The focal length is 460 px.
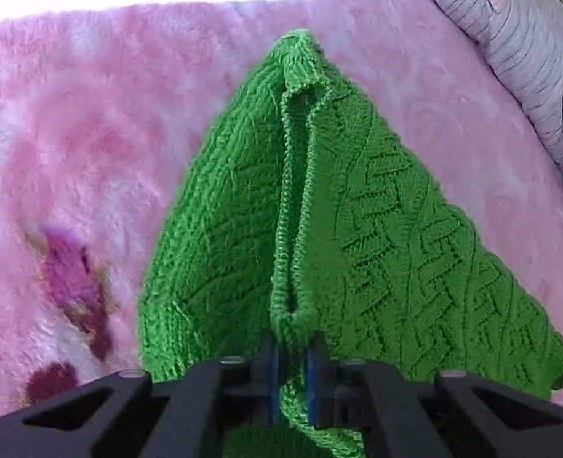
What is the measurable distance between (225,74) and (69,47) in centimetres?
10.6

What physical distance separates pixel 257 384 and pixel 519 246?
0.494 metres

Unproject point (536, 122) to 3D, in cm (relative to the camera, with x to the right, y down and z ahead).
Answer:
(45.1, -19.1, 71.1)

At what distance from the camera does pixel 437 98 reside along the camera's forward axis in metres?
0.487

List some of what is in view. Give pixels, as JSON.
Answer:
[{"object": "green sweater", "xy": [346, 232]}]

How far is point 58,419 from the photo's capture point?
77 millimetres

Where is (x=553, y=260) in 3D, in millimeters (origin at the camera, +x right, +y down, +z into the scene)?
(393, 46, 580)

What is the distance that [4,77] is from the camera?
19.3cm

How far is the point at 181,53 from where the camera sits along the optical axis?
272 millimetres

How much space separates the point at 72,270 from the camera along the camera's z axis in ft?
0.628

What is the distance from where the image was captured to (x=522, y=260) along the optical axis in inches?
19.56

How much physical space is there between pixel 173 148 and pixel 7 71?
0.102 m

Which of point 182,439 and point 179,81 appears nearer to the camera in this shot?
point 182,439

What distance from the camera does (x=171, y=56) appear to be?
26.6 centimetres

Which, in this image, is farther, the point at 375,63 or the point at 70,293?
the point at 375,63

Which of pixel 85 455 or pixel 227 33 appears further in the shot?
pixel 227 33

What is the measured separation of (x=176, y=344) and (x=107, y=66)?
16.9cm

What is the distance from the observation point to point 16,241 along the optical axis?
0.584 ft
